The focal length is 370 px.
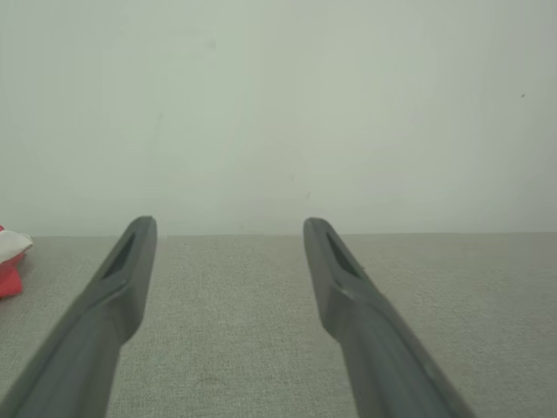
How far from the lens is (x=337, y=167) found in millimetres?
683

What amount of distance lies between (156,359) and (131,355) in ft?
0.067

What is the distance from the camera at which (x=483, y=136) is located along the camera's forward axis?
2.397 ft

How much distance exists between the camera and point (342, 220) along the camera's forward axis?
72.7 centimetres

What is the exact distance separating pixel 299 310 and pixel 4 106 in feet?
1.716

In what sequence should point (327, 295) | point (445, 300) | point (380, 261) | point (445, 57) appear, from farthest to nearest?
point (445, 57), point (380, 261), point (445, 300), point (327, 295)

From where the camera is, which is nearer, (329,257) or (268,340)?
(329,257)

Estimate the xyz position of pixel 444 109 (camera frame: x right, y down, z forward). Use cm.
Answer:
(28.4, -17.3, 69.0)

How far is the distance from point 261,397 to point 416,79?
576 millimetres

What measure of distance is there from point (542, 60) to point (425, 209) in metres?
0.320

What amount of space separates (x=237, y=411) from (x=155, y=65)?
48.2 cm

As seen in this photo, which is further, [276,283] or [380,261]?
[380,261]

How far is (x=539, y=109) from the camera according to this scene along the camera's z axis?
73.7cm

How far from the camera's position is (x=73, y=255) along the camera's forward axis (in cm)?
40.5

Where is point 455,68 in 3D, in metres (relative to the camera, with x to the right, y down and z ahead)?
(0.294, -0.236, 0.666)

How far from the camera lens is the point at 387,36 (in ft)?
2.017

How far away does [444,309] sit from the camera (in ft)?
1.238

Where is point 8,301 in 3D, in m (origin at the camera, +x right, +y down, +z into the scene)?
(-0.254, 0.089, 0.320)

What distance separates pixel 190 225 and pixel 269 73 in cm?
29.1

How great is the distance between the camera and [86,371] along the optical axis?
0.208 ft

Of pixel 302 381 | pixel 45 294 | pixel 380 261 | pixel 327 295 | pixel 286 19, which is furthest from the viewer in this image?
pixel 286 19

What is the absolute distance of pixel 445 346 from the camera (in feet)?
1.086
